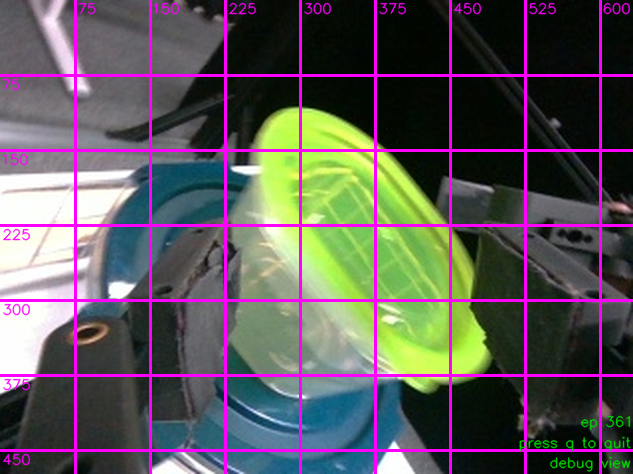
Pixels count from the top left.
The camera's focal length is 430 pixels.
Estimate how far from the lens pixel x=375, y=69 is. About 1.33 metres
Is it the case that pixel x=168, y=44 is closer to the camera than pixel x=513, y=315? Nope
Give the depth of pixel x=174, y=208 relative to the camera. About 0.17 metres
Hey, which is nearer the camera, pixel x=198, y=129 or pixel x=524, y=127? Pixel x=524, y=127
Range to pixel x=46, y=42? About 1.54 metres
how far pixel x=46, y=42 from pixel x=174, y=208 About 1.79 metres
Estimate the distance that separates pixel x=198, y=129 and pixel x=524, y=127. About 1.23 metres
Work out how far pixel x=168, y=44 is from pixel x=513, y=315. About 2.37 metres
